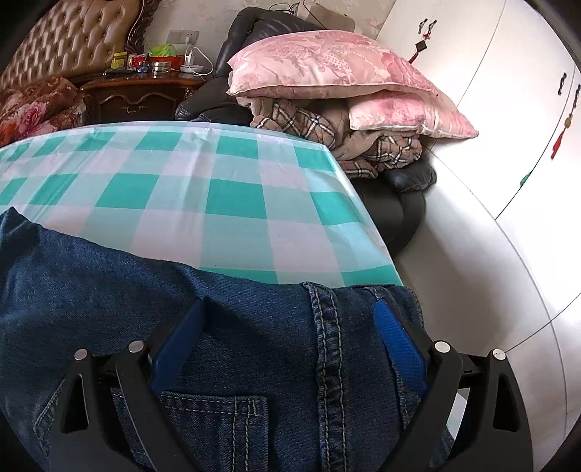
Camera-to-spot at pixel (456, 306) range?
~24.4 inches
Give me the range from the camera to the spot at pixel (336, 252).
~7.7 inches
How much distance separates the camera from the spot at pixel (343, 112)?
~21.6 inches
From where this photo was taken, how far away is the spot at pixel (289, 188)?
~9.6 inches
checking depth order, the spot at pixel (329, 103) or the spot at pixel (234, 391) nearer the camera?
the spot at pixel (234, 391)
